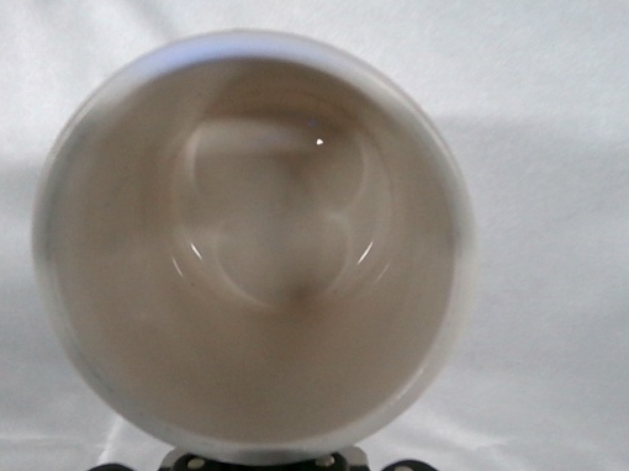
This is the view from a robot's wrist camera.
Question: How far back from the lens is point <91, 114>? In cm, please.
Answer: 12.3 centimetres

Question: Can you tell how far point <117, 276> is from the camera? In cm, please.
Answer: 13.9 centimetres

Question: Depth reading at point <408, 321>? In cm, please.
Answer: 18.9 centimetres

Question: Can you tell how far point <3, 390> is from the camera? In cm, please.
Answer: 29.1 centimetres

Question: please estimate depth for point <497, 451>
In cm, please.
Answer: 28.3 centimetres

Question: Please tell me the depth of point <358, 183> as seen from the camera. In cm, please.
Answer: 18.8 centimetres

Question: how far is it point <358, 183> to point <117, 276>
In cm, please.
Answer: 9.5 centimetres

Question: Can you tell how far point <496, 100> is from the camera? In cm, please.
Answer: 24.8 centimetres

